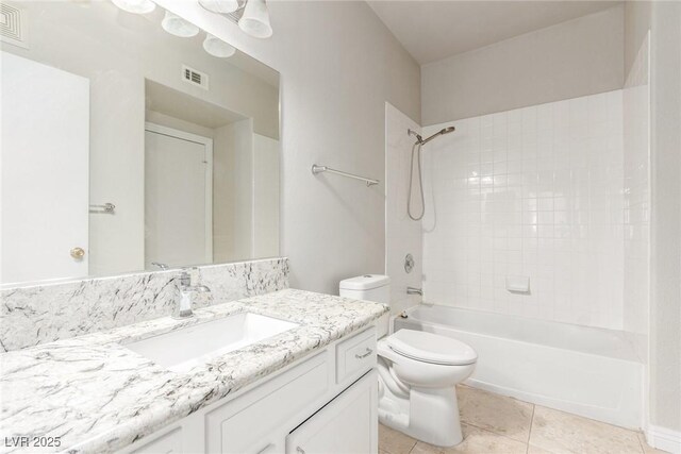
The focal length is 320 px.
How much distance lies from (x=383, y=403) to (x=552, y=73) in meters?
2.67

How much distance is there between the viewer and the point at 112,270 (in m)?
0.92

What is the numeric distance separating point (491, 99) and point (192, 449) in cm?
301

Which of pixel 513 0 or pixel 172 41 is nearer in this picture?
pixel 172 41

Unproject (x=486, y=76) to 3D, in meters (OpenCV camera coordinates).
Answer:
(1.25, -1.29, 2.70)

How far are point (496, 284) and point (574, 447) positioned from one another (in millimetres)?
1248

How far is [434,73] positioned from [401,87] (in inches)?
22.2

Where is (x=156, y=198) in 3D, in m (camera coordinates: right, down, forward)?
(-0.60, -0.09, 1.04)

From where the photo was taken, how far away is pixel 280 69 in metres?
1.49

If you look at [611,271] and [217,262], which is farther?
[611,271]

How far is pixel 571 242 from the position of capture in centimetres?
234

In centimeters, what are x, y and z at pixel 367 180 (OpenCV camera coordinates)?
(17, -30, 202)

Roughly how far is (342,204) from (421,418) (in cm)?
121

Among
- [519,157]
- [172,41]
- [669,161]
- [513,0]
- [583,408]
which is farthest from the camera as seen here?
[519,157]

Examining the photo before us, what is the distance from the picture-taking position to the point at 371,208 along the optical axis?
2.18 metres

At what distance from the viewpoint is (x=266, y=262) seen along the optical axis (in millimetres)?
1357

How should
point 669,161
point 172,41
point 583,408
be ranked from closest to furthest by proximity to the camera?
point 172,41
point 669,161
point 583,408

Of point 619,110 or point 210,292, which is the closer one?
point 210,292

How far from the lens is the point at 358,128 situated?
6.68 feet

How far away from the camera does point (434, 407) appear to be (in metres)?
1.57

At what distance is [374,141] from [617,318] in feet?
6.86

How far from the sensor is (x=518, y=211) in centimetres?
253

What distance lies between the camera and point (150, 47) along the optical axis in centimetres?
103
